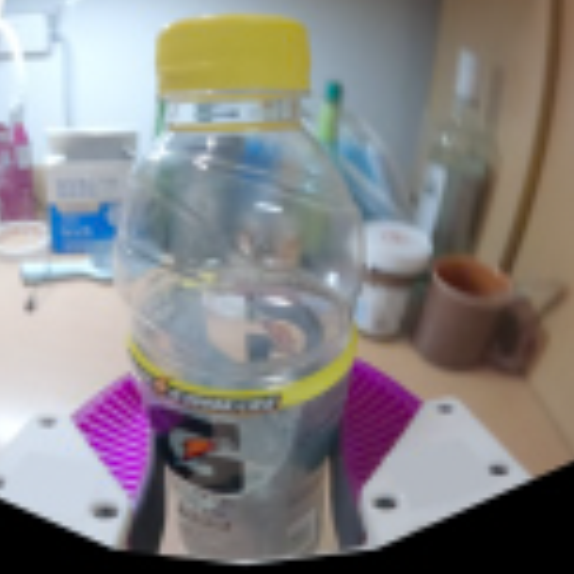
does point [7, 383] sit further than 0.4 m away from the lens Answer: nope
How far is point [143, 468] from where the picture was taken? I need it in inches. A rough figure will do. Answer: 3 in
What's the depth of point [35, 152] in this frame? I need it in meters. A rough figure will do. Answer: 0.65 m
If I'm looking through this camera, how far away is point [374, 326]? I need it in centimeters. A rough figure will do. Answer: 45 cm
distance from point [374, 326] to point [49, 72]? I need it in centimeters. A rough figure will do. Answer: 68 cm
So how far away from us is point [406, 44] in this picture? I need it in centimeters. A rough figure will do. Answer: 64 cm
